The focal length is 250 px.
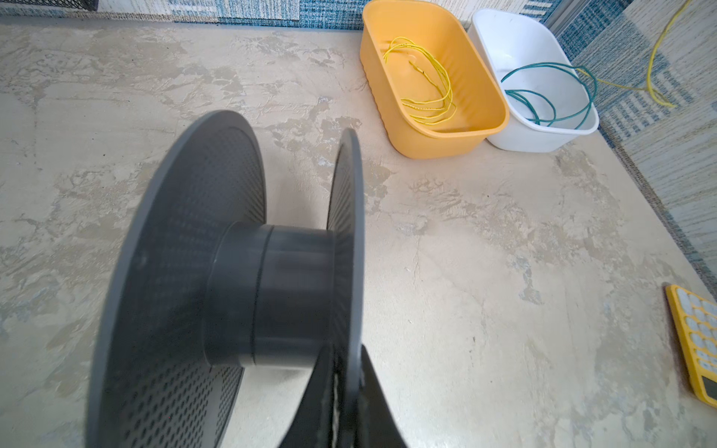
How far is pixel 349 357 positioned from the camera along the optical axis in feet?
0.243

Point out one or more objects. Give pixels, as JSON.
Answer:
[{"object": "spool", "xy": [271, 286]}]

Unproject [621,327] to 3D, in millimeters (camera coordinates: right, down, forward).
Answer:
(358, 135, 323)

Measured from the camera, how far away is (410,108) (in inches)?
15.53

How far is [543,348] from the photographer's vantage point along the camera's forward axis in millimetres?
292

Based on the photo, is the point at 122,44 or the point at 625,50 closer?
the point at 122,44

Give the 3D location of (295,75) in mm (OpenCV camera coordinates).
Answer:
(-73, -197, 377)

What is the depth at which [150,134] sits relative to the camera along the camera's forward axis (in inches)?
11.73

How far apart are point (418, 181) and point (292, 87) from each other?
0.222 metres

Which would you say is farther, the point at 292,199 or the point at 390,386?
the point at 292,199

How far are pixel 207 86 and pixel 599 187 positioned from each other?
0.627 meters

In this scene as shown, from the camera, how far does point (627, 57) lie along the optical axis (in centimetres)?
47.0

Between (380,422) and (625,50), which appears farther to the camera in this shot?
(625,50)

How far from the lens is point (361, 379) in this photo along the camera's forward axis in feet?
0.254

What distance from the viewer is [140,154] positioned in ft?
0.941

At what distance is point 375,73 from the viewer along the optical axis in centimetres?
35.4

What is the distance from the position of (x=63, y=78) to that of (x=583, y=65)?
35.30 inches

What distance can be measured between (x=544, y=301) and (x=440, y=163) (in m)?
0.213
